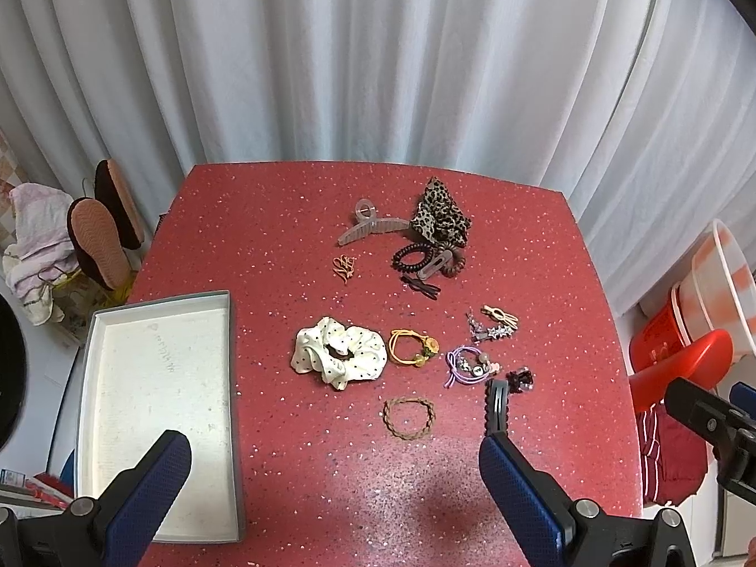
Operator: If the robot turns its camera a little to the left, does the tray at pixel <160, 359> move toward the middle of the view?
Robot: yes
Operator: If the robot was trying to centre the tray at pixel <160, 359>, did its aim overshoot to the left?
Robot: no
